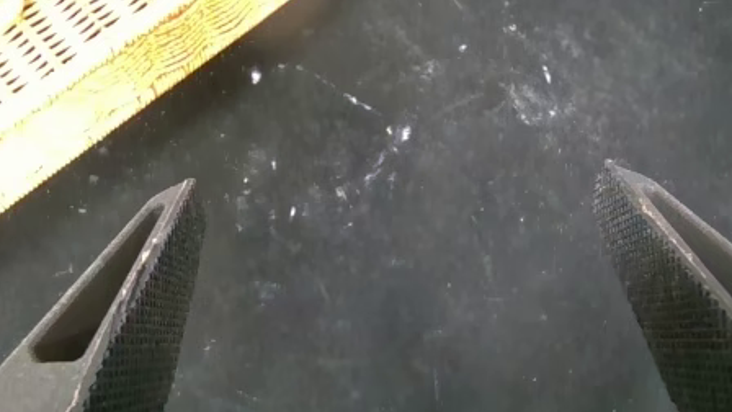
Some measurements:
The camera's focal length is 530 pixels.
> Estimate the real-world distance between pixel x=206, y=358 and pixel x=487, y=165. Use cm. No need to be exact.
19 cm or so.
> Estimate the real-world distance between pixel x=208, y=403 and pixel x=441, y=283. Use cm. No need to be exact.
14 cm or so.
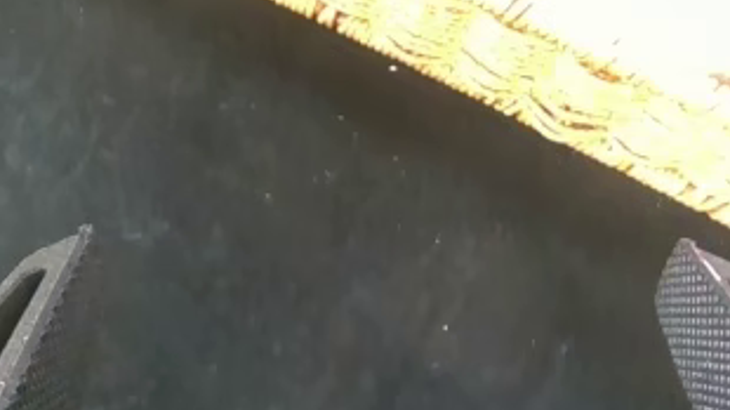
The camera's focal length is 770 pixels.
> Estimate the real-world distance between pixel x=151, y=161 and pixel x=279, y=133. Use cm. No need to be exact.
4 cm or so.
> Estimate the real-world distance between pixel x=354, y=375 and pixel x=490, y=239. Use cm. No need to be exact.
6 cm or so.
